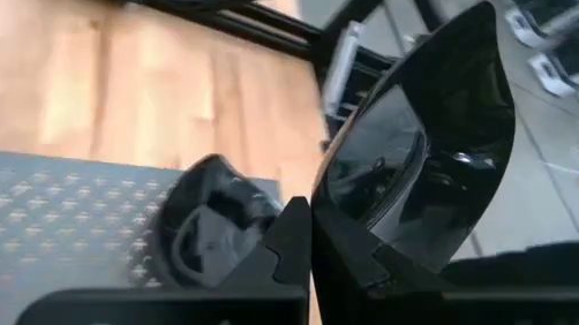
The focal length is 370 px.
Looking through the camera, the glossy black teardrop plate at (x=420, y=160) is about 5 in away.
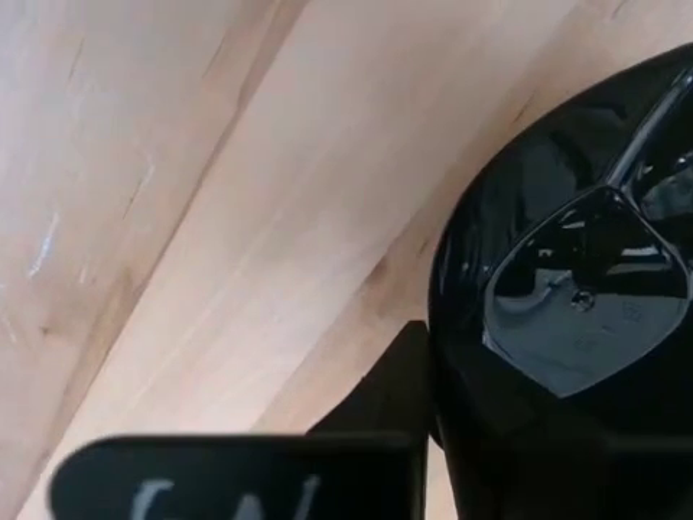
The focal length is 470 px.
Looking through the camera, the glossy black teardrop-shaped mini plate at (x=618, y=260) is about 4 in away.
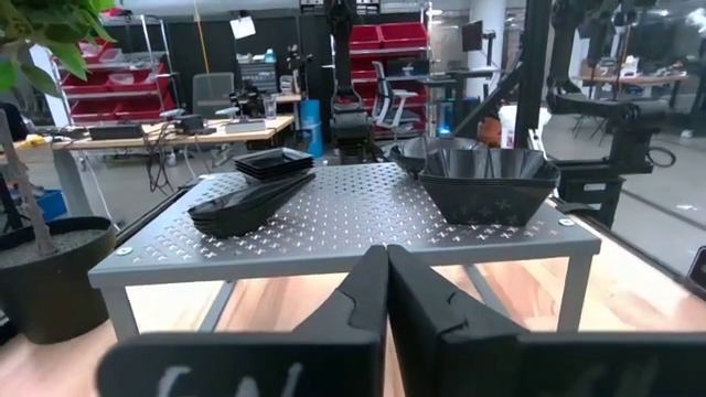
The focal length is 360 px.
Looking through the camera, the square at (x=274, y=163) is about 14 in away.
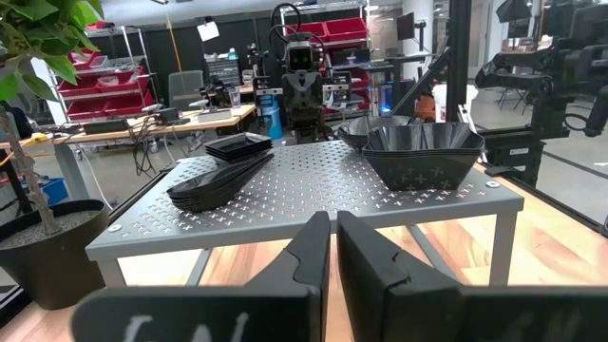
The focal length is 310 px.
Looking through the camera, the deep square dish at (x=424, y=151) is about 9 in away.
